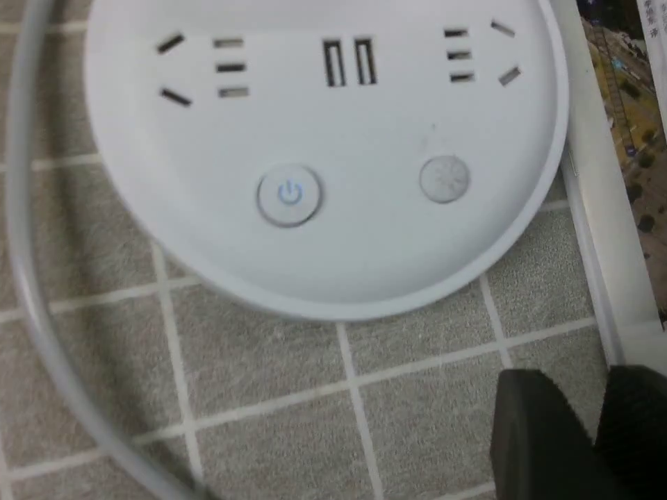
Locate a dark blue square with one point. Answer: Not in view
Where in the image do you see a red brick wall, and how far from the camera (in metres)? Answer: Not in frame
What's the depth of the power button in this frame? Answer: Approximately 0.159 m
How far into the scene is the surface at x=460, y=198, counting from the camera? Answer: Approximately 0.174 m
